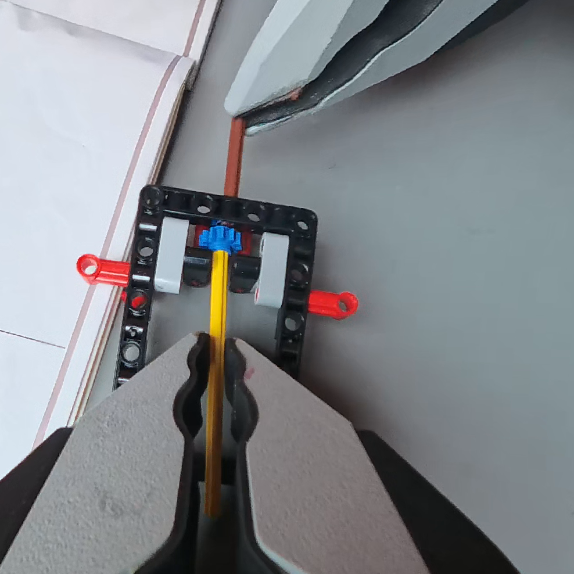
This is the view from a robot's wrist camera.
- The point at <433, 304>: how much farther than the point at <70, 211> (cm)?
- 2.6cm
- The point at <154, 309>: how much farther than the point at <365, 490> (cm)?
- 8.0cm
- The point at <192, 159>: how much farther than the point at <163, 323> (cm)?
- 3.5cm
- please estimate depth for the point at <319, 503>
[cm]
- 7.4cm
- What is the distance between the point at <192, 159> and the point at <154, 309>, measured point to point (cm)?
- 6.5cm
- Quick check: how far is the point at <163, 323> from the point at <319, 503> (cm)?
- 9.9cm
